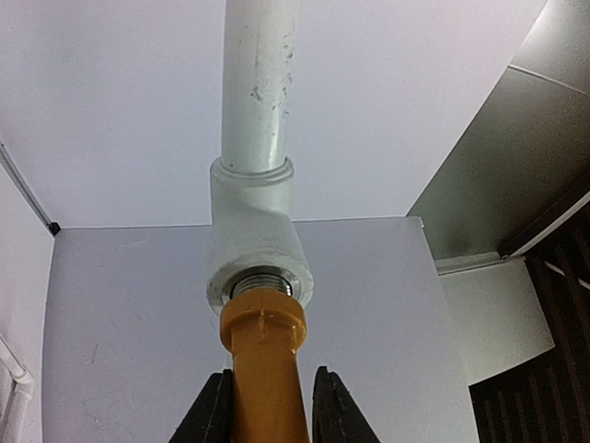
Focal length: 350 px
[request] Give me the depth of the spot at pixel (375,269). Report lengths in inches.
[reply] 33.9 inches
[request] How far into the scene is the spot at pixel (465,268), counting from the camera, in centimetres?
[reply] 158.3 centimetres
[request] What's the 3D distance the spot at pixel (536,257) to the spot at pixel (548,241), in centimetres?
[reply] 16.8 centimetres
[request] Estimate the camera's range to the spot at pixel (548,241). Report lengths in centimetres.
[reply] 149.2 centimetres
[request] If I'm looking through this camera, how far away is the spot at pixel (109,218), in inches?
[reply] 28.9 inches
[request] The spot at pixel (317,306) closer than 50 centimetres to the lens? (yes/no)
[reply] No
